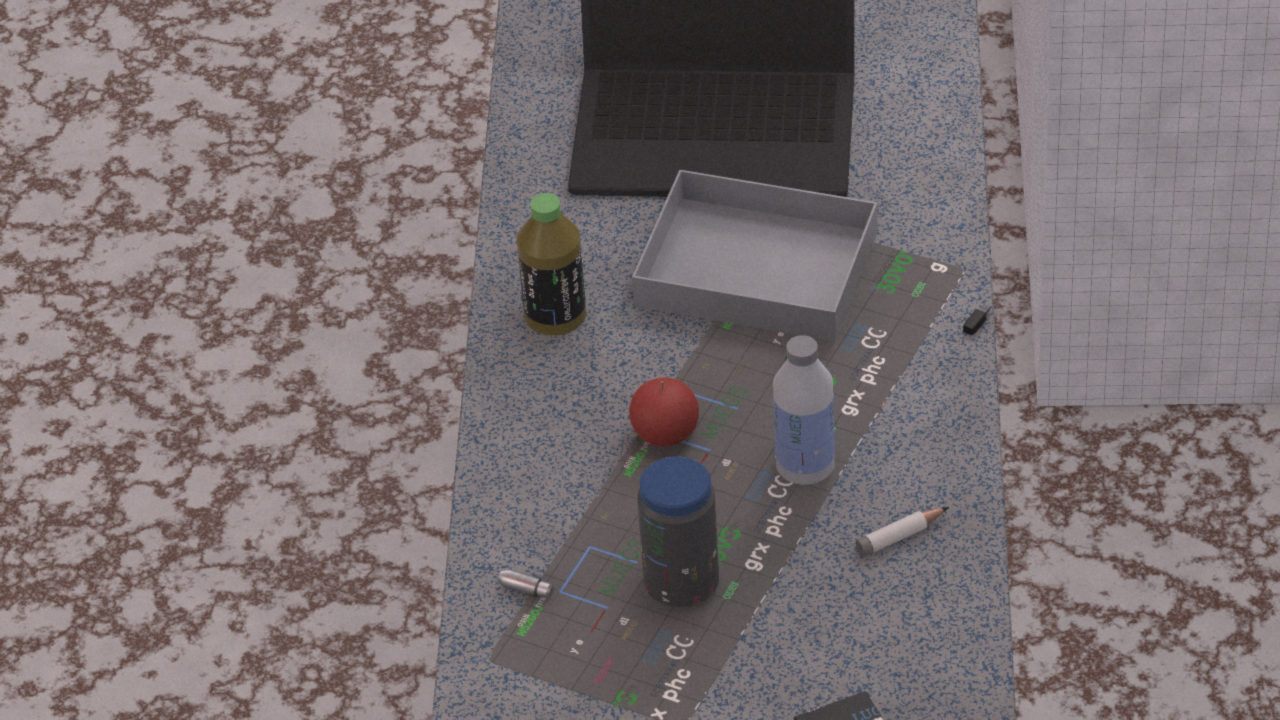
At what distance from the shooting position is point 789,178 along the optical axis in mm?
3940

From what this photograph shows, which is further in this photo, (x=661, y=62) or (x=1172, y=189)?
(x=1172, y=189)

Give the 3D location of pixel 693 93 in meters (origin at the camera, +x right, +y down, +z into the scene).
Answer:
(0.059, -0.294, 4.048)

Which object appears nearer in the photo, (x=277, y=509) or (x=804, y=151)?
(x=804, y=151)

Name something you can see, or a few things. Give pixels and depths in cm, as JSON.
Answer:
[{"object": "marker", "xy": [896, 531], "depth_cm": 355.8}]

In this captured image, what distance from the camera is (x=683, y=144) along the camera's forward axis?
13.086 feet

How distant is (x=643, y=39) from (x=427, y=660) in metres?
0.920

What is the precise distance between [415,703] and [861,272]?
0.980 m

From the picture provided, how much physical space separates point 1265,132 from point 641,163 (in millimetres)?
913

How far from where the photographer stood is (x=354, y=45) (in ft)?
17.793

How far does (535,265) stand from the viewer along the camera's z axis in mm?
3736

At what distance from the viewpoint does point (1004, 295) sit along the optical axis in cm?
497.1

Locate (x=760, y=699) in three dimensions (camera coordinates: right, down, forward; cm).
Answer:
(11.3, 31.8, 343.6)

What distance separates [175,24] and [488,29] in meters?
0.472

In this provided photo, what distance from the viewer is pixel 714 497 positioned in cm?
345.5

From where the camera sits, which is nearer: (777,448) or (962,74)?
(777,448)

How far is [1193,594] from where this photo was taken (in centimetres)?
456.9

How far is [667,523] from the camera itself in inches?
135.23
